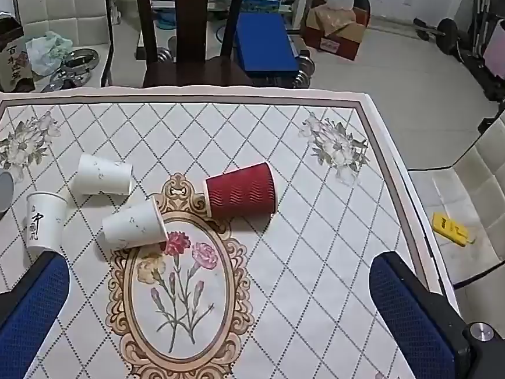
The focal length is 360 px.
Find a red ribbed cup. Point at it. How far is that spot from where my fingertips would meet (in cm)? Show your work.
Where the fingertips would meet: at (221, 251), depth ~ 12.9 cm
Red ribbed cup: at (240, 191), depth ~ 55.1 cm
Ahead = object depth - fingertip depth = 55.1 - 12.9 = 42.2 cm
Right of the fingertips ~ 3.3 cm
Down from the fingertips ~ 2.4 cm
Straight-line distance = sqrt(ahead**2 + right**2 + down**2) = sqrt(42.2**2 + 3.3**2 + 2.4**2) = 42.4 cm
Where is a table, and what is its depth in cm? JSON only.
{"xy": [280, 367], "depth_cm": 44.0}
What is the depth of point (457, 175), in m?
1.069
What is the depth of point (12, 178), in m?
0.574
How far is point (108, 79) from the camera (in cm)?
139.8
